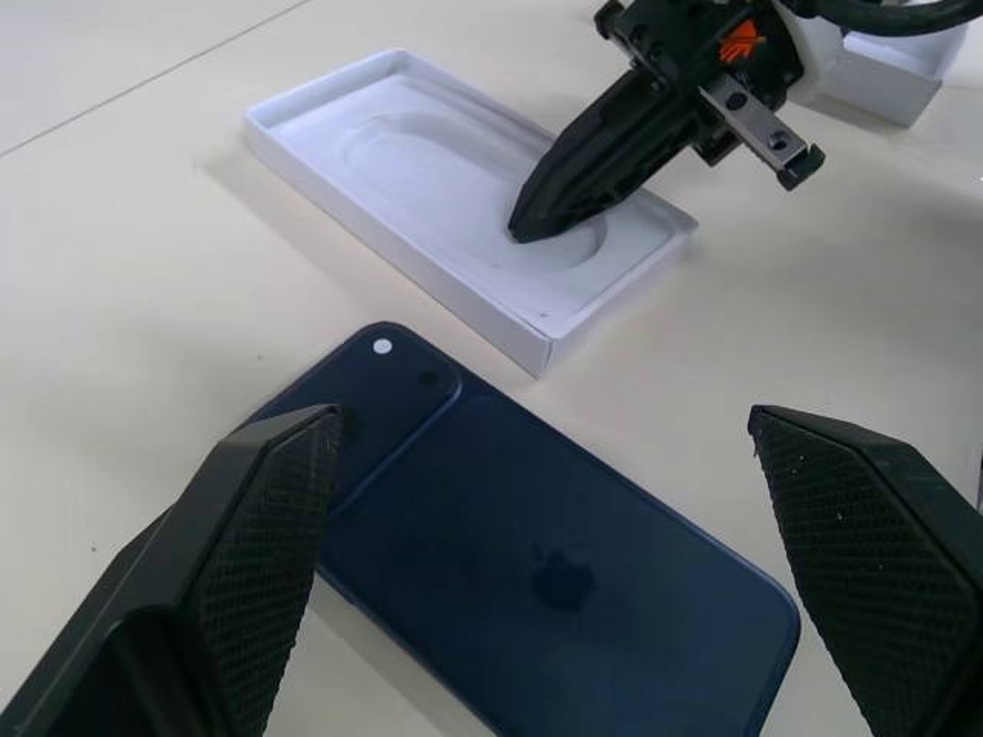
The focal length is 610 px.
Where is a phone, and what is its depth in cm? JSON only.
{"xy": [575, 610], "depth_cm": 15.8}
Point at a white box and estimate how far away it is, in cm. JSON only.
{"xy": [407, 154], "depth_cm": 26.5}
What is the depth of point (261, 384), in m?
0.196
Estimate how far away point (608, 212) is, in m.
0.244
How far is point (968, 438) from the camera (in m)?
0.204
